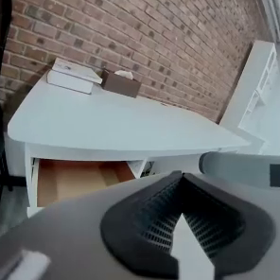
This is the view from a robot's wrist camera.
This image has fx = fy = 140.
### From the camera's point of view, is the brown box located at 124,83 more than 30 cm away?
yes

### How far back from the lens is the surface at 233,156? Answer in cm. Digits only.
11.2

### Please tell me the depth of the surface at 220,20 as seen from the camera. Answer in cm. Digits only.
83.9

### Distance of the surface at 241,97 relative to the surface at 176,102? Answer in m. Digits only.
0.919

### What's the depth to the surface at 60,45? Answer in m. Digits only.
0.599

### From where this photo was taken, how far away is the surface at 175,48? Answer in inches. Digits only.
33.8

